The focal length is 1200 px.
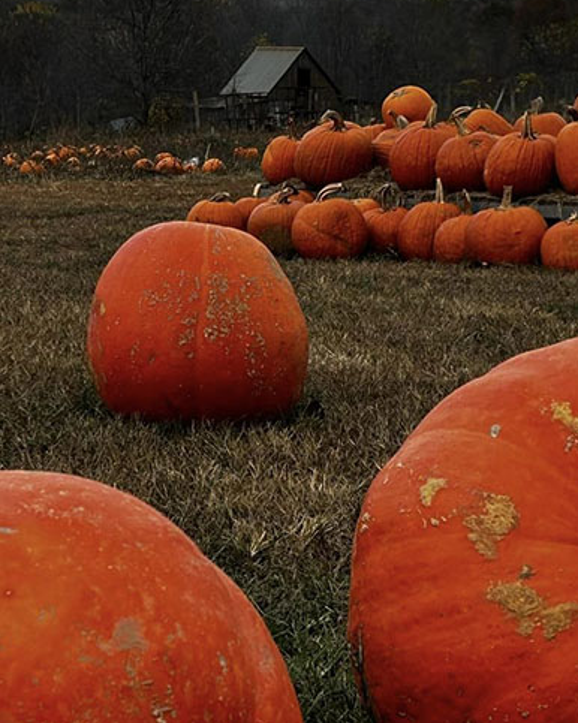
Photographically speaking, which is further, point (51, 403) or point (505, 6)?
point (505, 6)

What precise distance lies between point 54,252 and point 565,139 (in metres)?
4.72

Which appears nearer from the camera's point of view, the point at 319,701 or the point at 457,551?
the point at 457,551

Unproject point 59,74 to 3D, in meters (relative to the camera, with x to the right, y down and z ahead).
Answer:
(-10.09, -12.62, 51.62)

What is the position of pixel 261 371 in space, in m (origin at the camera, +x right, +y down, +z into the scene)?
(-0.11, 0.04, 4.70)

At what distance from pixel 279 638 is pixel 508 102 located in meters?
46.1

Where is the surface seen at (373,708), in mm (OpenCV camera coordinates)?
(159, 654, 2326)

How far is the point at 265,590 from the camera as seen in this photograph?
326 centimetres

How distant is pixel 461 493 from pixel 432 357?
383 cm

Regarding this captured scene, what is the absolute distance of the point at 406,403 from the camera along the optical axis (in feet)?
16.5

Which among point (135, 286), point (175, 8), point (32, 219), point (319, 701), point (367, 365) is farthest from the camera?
point (175, 8)

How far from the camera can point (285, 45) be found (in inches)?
2579

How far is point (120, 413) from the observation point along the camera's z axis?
4.84 meters

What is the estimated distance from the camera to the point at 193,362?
4632 millimetres

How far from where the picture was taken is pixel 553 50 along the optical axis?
185 ft

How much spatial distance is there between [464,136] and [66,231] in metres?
4.33

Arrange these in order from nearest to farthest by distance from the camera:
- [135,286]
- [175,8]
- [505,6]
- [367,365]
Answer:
1. [135,286]
2. [367,365]
3. [175,8]
4. [505,6]

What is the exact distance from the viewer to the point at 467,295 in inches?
326

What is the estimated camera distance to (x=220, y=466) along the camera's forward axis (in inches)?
166

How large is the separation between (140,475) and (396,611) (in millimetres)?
1915

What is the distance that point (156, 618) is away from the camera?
1709mm

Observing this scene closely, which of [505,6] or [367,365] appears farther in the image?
[505,6]

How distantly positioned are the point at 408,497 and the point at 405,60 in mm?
63929
